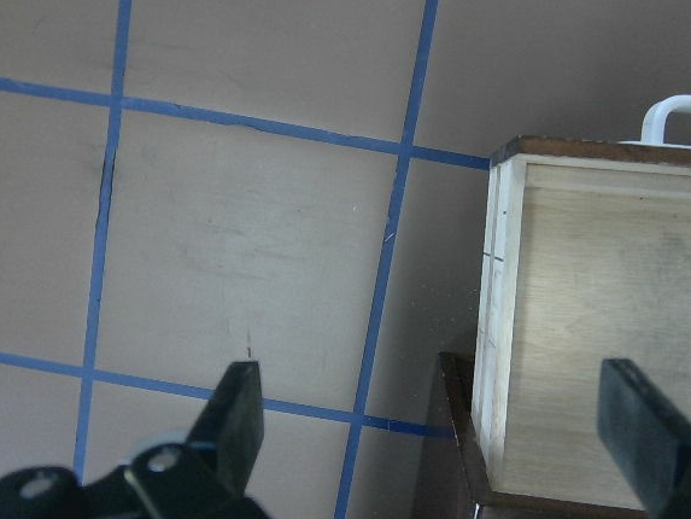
How far apart sideways are the gripper tips and the white bar handle, and in what direction (m)?

right 0.177

Forward distance along the gripper's axis, fingertips to the white bar handle (m)? Just the number.

0.228

Report the white bar handle's offset above or below the gripper's aim line in the gripper's own frame. Give it in m.

up 0.075

